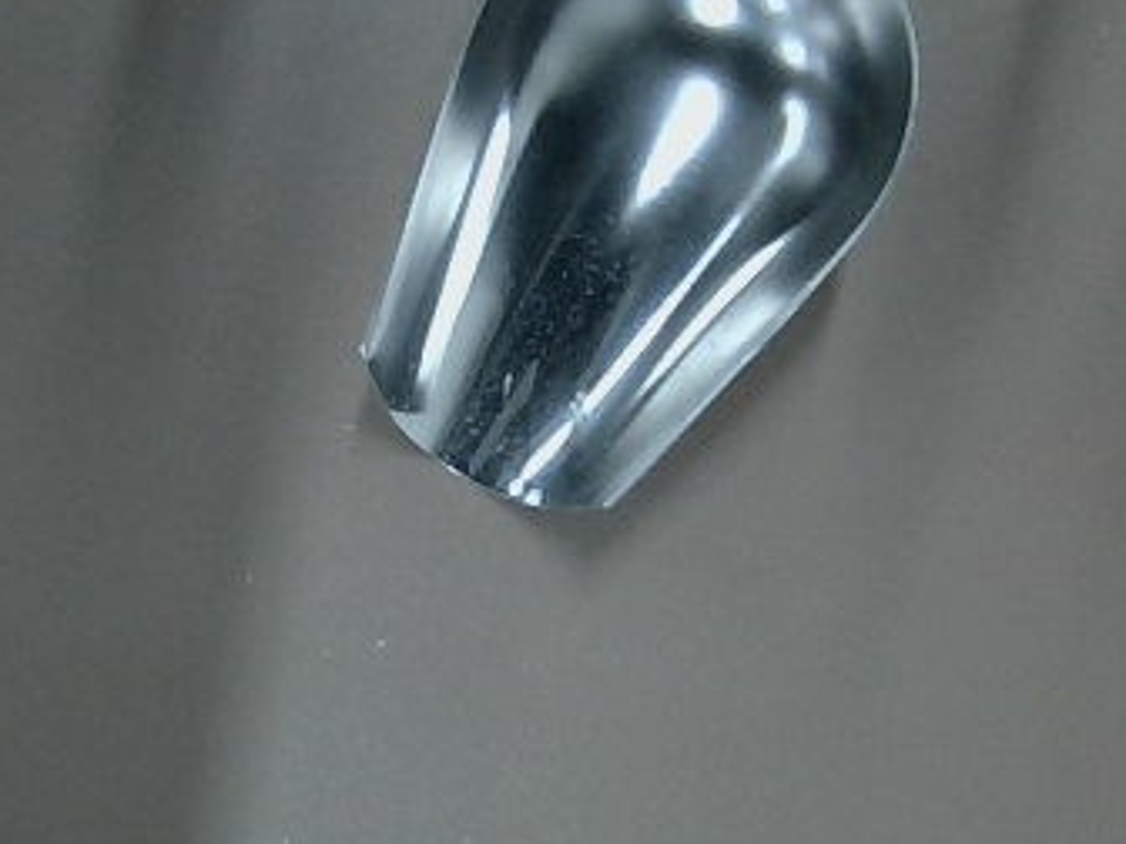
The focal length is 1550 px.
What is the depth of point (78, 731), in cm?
38.4
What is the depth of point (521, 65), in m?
0.343
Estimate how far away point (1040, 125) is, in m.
0.369
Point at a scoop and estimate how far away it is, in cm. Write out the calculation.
Pixel: (658, 182)
Endpoints: (471, 30), (870, 214)
Span in the image = sqrt((870 - 471)**2 + (214 - 30)**2) = 439 px
True span ~ 9.8 cm
Distance = focal length * true span / span in the image = 1550 * 9.8 / 439 = 34.6 cm
